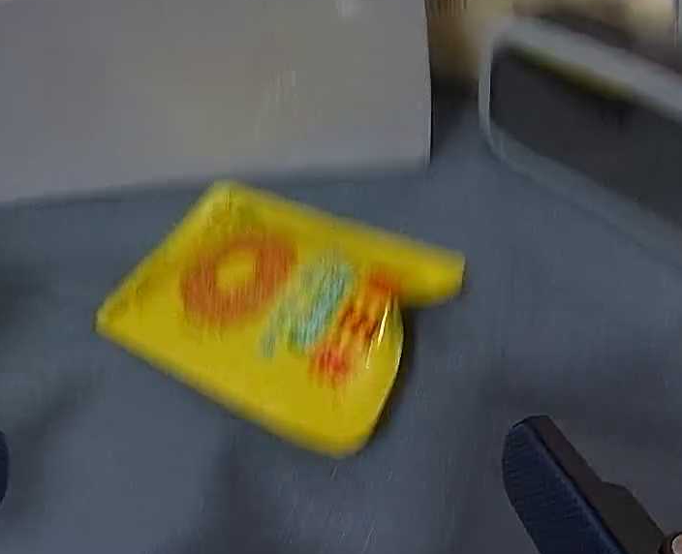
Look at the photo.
(1) Estimate depth: pixel (589, 431). Give it in millimetres. Format: JSON
Solution: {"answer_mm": 184}
(2) need distance pixel (594, 145) to pixel (589, 431)
Give it in millimetres. Format: JSON
Solution: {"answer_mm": 117}
(3) Where along the depth axis is pixel (594, 145), counting from the camera, in millimetres? Format: JSON
Solution: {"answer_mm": 230}
(4) What depth would a depth sensor at the camera report for pixel (263, 443), in millimetres? Format: JSON
Solution: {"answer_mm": 194}
(5) the depth at pixel (632, 46), in millimetres? Format: JSON
Solution: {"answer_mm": 210}
(6) Tell me the distance between the camera and pixel (629, 107). Give it in millimetres. Format: JSON
Solution: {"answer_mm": 207}
(7) Let me know the depth of pixel (635, 148). Give it in millimetres. Format: JSON
Solution: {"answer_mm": 216}
(8) Say how far pixel (632, 46) is from pixel (635, 148). Give it in millimetres. Format: JSON
Solution: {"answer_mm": 42}
